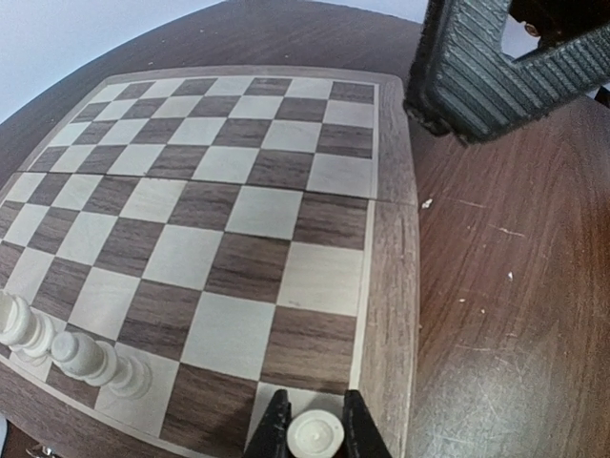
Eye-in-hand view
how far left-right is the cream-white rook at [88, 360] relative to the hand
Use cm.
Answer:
The lateral move that lines the hand up with the cream-white rook at [88, 360] is 6.4 cm to the left.
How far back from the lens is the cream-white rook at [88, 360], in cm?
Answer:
The z-distance from the camera to the cream-white rook at [88, 360] is 7.0 cm.
